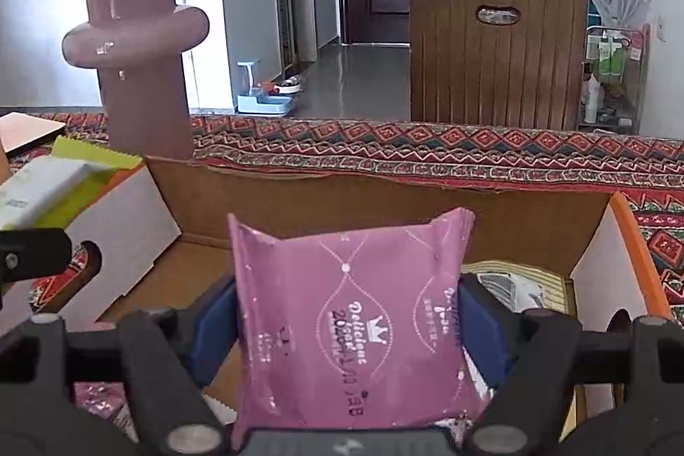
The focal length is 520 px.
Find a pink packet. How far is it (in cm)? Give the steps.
Position in the image: (349, 320)
Edge pixels: (242, 330), (458, 324)
Size in the image = sqrt((458 - 242)^2 + (330 - 324)^2) = 216 px
Physical size ≈ 5.2 cm
Depth = focal length * physical size / size in the image = 520 * 5.2 / 216 = 12.5 cm
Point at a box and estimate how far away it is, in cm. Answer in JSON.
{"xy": [587, 238], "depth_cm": 29.2}
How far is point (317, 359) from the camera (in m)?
0.115
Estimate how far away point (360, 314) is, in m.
0.123
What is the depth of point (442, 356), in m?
0.117
